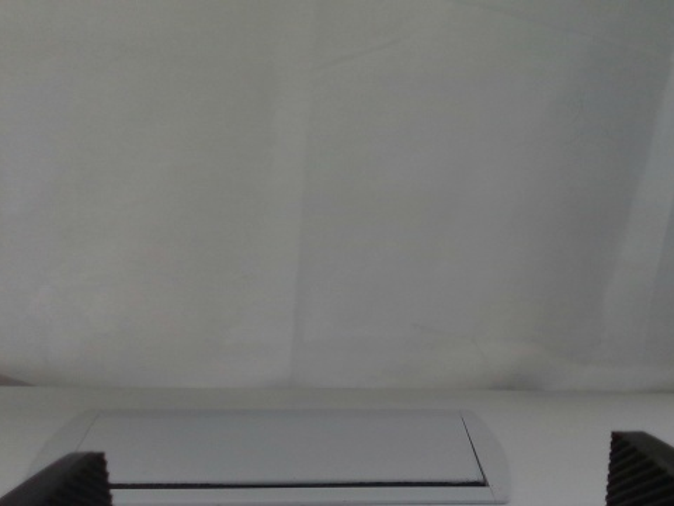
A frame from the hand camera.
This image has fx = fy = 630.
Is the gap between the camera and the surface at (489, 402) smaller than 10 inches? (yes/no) No.
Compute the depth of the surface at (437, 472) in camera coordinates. ~17.7 inches.
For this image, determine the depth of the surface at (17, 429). ~20.2 inches.
